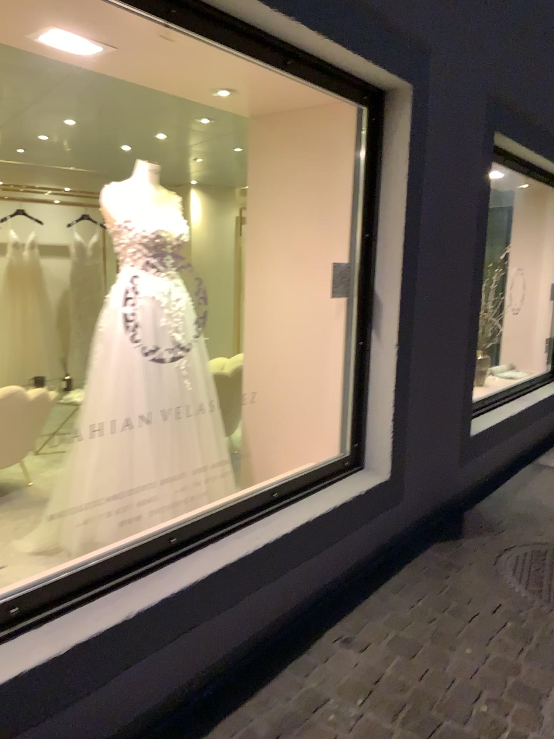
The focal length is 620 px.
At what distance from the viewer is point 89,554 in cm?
180

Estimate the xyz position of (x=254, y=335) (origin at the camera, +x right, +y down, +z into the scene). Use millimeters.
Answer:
(-113, -137, 3172)

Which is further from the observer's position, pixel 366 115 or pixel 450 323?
pixel 450 323

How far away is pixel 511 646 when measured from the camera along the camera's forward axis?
215 cm

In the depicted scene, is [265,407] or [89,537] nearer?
[89,537]

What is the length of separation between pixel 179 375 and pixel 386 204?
3.89 feet

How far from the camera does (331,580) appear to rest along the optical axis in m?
2.49

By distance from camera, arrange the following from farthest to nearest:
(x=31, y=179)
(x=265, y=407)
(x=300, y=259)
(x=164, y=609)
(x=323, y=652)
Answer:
(x=31, y=179) → (x=265, y=407) → (x=300, y=259) → (x=323, y=652) → (x=164, y=609)

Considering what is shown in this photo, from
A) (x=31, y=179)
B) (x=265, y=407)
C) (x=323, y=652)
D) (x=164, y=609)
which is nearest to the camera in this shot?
(x=164, y=609)

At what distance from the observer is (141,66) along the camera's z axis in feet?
7.27

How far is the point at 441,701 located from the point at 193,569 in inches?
33.7

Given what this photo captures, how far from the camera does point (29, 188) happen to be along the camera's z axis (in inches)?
187

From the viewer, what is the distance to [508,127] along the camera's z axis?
3.64m

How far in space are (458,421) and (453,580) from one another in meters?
1.06

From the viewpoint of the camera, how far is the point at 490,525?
316 centimetres

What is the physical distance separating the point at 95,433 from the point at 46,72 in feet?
5.71

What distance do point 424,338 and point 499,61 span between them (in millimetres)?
1610

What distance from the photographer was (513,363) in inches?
173

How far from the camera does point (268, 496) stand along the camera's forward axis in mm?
2408

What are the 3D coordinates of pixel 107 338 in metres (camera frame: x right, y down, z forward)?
(-0.71, -0.10, 2.59)

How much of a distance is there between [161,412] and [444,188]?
1721 mm

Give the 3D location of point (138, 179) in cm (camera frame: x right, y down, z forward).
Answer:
(-59, -79, 265)
